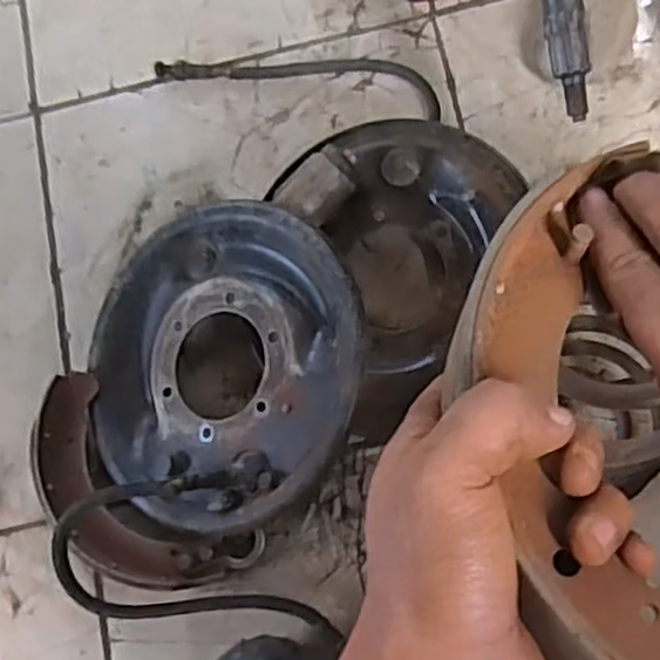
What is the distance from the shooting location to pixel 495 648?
8.90 inches

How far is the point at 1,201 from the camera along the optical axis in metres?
0.869

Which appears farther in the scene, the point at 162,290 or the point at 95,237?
the point at 95,237

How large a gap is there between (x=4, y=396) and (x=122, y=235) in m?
0.183

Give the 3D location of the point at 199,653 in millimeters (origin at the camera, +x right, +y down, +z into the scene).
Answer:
(-109, 280, 699)

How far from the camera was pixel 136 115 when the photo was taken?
2.812 ft

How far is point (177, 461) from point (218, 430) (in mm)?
45

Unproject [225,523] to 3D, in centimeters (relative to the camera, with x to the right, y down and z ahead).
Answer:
(-8.1, 15.8, 66.4)

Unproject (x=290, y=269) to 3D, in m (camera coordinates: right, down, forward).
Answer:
(-0.029, -0.049, 0.700)

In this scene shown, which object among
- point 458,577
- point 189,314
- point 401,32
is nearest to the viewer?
point 458,577

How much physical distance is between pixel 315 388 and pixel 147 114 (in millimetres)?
366

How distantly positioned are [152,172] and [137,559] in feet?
1.212

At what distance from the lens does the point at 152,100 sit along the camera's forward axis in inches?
33.66

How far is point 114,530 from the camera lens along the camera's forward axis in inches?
28.14

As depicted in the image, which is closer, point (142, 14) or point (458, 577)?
point (458, 577)

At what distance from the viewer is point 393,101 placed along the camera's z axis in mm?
801

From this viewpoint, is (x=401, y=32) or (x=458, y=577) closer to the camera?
(x=458, y=577)

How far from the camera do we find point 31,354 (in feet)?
2.667

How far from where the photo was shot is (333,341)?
65.7 centimetres

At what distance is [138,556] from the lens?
2.297ft

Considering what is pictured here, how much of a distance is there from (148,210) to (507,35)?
1.253 ft

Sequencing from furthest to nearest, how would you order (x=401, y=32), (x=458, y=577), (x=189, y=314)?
(x=401, y=32)
(x=189, y=314)
(x=458, y=577)

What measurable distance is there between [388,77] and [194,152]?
20.2 centimetres
